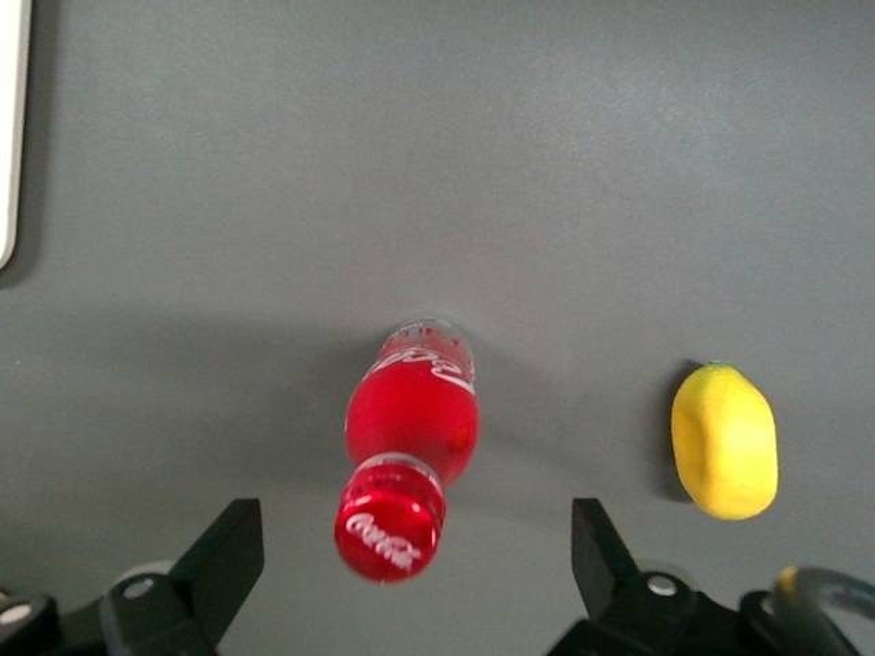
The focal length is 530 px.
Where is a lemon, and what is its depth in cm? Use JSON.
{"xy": [725, 439], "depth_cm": 26.6}
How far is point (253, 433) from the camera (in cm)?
31.5
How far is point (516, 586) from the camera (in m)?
0.330
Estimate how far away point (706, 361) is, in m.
0.304
